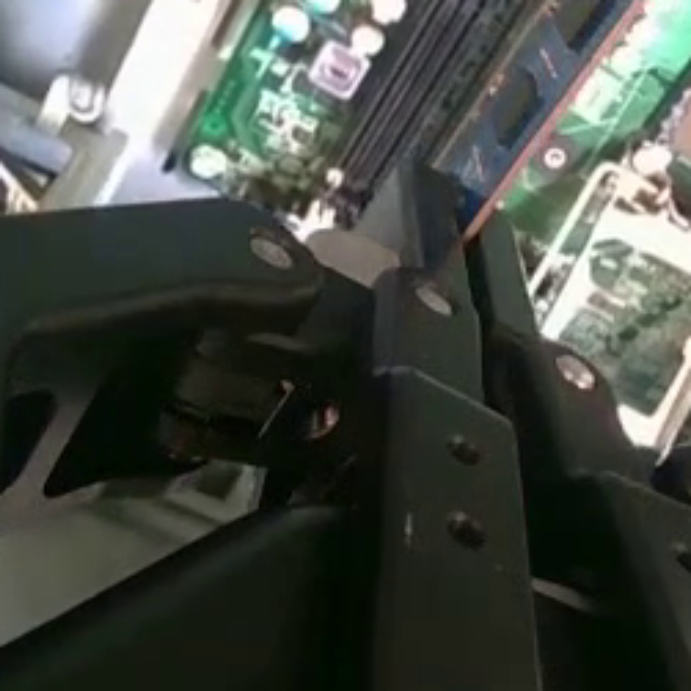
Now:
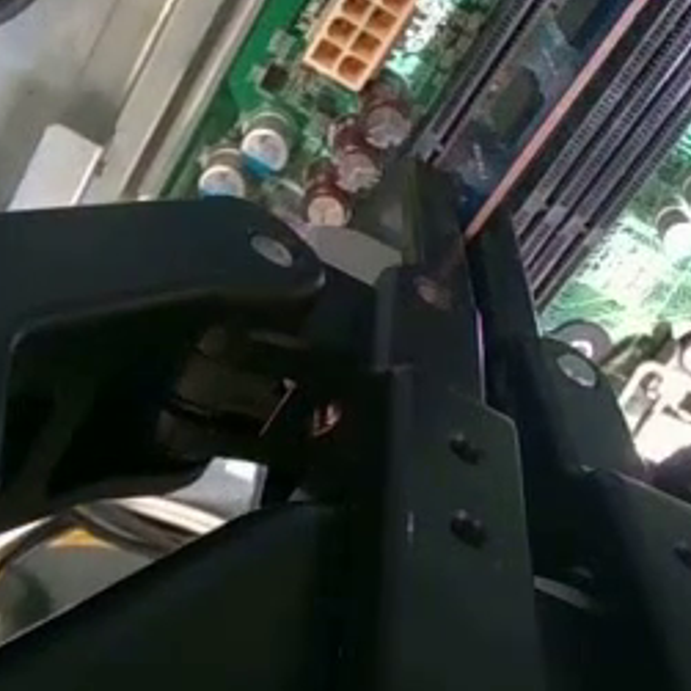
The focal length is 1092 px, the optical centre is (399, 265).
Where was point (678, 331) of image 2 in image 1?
[629, 139]
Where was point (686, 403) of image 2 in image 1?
[638, 197]
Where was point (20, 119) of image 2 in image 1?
out of view
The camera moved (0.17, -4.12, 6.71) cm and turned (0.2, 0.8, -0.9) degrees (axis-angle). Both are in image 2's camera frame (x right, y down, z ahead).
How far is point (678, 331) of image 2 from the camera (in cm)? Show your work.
Match in image 1: (629, 139)
Lens distortion: small
With the camera's turn undone = (629, 139) rotated by (-0.2, -0.8, 0.9) degrees = (615, 147)
Parallax in y = 147 - 331 = -184 px
Pixels from centre = 147 - 265 = -118 px
Depth = (focal length · move down - pixels from centre · move ahead) / parallax = (1092 · (-4.12) - (-118) · 6.71) / (-184) = (-4499.04 - (-791.78)) / (-184) = -3707.26 / (-184) = 20.1 cm
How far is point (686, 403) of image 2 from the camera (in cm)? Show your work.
Match in image 1: (638, 197)
Lens distortion: small
With the camera's turn undone = (638, 197) rotated by (-0.2, -0.8, 0.9) degrees = (623, 205)
Parallax in y = 205 - 403 = -198 px
Pixels from centre = 205 - 265 = -60 px
Depth = (focal length · move down - pixels from centre · move ahead) / parallax = (1092 · (-4.12) - (-60) · 6.71) / (-198) = (-4499.04 - (-402.6)) / (-198) = -4096.44 / (-198) = 20.7 cm
